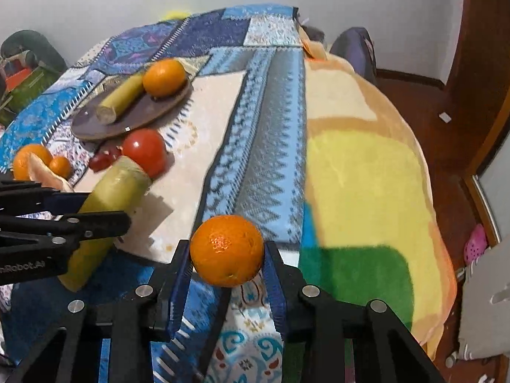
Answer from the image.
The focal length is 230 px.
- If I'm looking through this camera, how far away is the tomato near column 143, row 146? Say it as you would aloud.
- twenty centimetres
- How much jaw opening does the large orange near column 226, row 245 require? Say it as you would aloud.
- four centimetres
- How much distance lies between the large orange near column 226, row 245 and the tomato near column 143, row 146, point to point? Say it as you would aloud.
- fourteen centimetres
